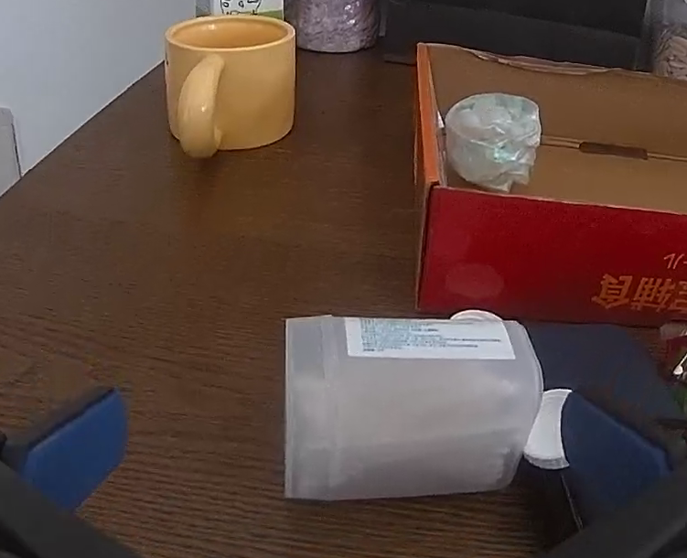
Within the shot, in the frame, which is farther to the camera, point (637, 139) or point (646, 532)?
point (637, 139)

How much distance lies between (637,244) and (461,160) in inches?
5.87

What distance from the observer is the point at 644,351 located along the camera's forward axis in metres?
0.282

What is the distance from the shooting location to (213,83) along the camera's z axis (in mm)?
417

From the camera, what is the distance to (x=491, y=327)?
0.232 metres

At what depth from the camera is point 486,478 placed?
233 mm

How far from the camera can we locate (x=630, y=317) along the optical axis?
0.328 metres

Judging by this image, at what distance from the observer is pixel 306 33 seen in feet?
2.213

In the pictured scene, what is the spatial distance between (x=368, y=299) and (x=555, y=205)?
0.352 feet

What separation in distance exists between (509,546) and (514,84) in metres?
0.361

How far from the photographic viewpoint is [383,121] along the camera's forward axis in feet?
1.764

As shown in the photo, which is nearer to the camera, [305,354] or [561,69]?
[305,354]

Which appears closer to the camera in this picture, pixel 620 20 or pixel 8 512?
pixel 8 512

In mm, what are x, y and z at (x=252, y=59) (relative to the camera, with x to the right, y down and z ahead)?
(-62, -148, 442)

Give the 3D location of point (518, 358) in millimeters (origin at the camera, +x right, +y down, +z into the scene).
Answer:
(58, 27, 221)

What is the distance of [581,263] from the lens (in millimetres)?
310

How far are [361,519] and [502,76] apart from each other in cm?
36.0

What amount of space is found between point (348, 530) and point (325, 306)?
0.131 metres

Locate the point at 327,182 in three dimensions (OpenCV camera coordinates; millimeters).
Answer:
(-11, -64, 449)

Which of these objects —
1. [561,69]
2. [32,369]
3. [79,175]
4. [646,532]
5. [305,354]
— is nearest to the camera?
[646,532]

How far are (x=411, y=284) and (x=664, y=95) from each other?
284mm

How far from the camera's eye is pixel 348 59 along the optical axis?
66.4 centimetres

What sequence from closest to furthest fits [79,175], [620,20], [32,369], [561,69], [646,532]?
[646,532]
[32,369]
[79,175]
[561,69]
[620,20]
